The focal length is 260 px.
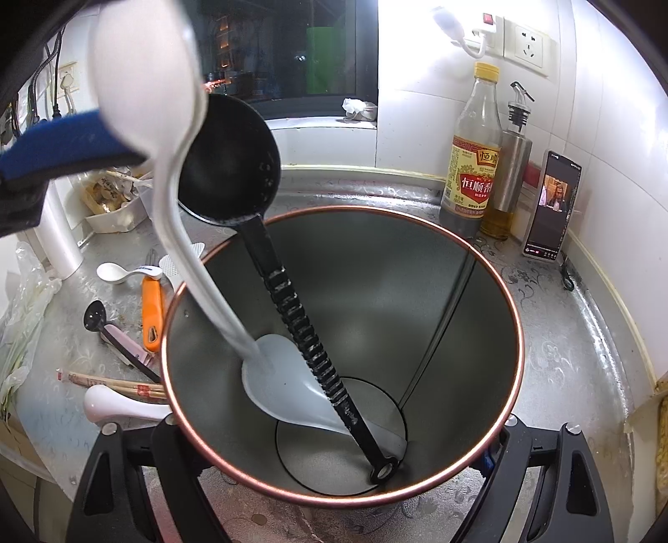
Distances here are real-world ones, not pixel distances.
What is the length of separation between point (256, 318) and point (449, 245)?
0.094m

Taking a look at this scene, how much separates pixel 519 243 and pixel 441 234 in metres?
0.329

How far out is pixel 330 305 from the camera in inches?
5.39

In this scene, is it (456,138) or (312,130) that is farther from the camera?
(312,130)

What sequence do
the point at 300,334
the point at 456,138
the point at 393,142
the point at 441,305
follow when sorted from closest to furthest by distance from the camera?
the point at 300,334
the point at 441,305
the point at 456,138
the point at 393,142

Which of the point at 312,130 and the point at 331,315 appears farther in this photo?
the point at 312,130

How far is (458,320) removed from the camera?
0.110 meters

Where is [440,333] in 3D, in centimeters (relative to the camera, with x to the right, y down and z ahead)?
(5.1, 2.0, 12.1)

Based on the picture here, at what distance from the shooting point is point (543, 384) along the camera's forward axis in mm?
174

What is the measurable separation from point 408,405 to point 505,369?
0.089 m

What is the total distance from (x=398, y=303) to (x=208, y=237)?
1.039 feet

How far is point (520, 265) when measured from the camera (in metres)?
0.292

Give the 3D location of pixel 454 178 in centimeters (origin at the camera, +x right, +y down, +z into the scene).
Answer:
(14.7, -14.7, 28.0)

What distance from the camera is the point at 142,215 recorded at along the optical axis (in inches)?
15.55

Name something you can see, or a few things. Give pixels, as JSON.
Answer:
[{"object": "copper-rimmed metal container", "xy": [518, 334]}, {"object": "black ladle", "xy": [230, 163]}]

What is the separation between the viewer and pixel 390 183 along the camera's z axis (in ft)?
1.273

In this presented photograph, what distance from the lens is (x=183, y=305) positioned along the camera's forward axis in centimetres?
8.4

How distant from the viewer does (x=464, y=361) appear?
4.19 inches
